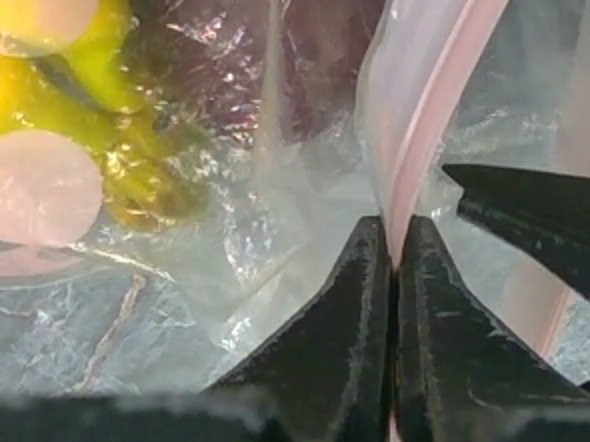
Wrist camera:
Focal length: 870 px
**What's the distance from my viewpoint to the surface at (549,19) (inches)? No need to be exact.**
Roughly 10 inches.

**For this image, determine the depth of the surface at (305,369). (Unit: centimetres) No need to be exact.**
Roughly 9 centimetres.

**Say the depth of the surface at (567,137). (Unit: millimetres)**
Roughly 267 millimetres.

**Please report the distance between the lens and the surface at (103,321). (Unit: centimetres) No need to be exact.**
Roughly 29 centimetres.

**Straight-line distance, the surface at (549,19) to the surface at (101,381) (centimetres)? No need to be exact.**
Roughly 19 centimetres.

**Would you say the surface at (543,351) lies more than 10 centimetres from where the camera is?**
Yes.

